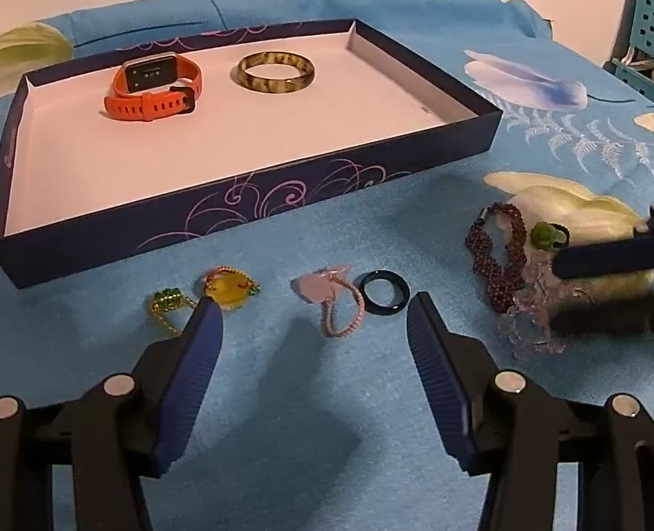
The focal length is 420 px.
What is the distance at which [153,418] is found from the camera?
2.92 inches

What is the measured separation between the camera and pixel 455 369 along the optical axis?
0.087 m

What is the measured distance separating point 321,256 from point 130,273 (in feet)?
0.286

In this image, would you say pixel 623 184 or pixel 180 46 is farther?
pixel 180 46

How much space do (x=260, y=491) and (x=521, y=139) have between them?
0.937ft

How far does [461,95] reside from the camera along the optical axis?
0.265 m

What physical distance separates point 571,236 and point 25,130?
35.4 centimetres

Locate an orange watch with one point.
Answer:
(153, 89)

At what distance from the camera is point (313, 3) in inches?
14.68

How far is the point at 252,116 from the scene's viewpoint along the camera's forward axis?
25.7 cm

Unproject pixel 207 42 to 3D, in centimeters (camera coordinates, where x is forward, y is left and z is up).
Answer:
(28.5, 9.6, 17.6)

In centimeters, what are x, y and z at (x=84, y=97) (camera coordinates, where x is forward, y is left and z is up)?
(25.4, 18.4, 12.0)

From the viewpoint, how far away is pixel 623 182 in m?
0.254

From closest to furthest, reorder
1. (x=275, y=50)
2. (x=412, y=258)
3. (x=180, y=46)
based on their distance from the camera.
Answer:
(x=412, y=258), (x=180, y=46), (x=275, y=50)

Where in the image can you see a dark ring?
[382,293]

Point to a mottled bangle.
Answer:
[274, 76]

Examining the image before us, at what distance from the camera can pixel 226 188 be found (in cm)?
17.3

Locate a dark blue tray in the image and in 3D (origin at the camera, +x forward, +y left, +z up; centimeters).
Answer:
[244,195], at (18.2, 3.7, 3.1)

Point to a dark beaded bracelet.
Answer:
[496, 242]

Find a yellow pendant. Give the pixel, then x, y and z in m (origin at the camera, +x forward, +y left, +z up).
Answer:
(225, 289), at (0.164, 0.041, -0.010)

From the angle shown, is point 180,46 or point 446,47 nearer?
point 180,46

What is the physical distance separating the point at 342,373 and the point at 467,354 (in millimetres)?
70

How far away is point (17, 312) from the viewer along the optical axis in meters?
0.145
